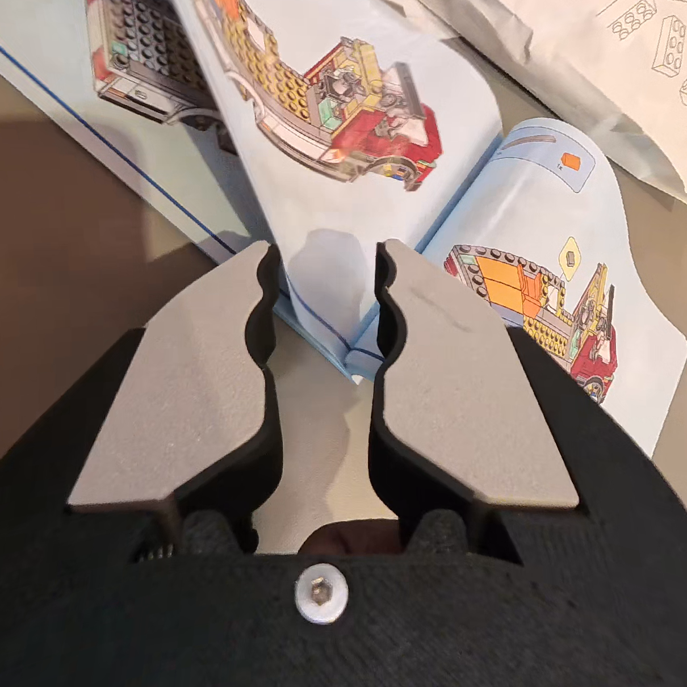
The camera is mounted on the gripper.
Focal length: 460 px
Query: The open instruction booklet near (547, 204) — depth? Measure in millimeters. Return JSON.
Result: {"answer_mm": 165}
Query: The surface at (415, 594) — depth? Measure in millimeters. Return JSON.
Result: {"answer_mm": 55}
Query: The surface at (2, 59) — depth? Measure in millimeters. Return JSON.
Result: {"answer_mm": 129}
Query: The surface at (373, 351) — depth? Measure in millimeters. Return JSON.
Result: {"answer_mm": 155}
Query: The surface at (500, 65) — depth? Measure in millimeters. Return JSON.
Result: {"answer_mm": 199}
Query: The surface at (385, 49) — depth? Measure in millimeters. Return JSON.
Result: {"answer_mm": 176}
Query: Could you estimate how far the surface at (248, 187) is from the camera? Measure in millimeters. Return JSON.
Result: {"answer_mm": 160}
Query: I want to know how far the surface at (590, 438) is from the camera. Measure in millimeters. Return JSON.
Result: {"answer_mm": 75}
